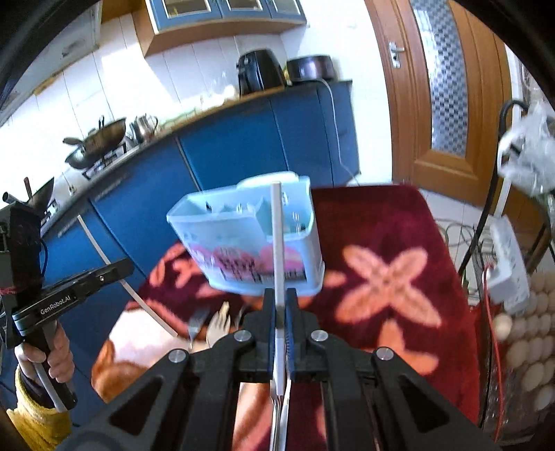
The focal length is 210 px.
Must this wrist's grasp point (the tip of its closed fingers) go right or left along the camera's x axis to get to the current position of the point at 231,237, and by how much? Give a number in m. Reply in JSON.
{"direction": "left", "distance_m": 0.055}

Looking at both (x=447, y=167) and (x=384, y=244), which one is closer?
(x=384, y=244)

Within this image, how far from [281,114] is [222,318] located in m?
0.960

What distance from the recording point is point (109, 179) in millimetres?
519

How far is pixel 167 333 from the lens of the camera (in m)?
0.273

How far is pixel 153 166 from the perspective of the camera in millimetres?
616

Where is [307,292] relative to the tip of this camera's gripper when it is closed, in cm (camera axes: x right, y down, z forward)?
(4.0, 3.5, 15.4)

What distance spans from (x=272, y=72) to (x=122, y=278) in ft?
4.100

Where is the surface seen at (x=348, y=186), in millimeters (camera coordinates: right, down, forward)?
(163, -125, 461)

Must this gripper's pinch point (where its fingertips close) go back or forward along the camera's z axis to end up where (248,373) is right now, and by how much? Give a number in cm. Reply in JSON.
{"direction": "back", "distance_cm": 6.5}

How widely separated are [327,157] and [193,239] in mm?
1201

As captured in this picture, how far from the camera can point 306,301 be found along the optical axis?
0.897 ft

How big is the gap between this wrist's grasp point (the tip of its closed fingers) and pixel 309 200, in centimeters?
13.7

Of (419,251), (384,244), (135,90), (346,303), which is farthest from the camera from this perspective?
(135,90)

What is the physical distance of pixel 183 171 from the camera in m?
0.703

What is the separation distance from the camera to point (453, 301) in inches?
7.84

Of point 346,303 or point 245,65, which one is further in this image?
point 245,65

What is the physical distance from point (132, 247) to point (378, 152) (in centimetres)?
162.4

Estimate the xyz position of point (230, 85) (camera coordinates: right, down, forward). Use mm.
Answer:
(-253, -834, 896)

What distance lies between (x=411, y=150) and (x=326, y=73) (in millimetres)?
757

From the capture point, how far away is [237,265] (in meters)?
0.273

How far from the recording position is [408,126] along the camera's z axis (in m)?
1.039

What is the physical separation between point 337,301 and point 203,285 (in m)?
0.224

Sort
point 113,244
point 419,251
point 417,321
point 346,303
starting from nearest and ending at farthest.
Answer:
point 417,321 < point 346,303 < point 419,251 < point 113,244

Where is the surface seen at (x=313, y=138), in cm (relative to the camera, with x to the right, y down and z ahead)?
(20.0, -58.5, 110.5)

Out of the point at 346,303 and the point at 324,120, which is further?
the point at 324,120

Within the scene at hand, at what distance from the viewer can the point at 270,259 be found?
25.1 centimetres
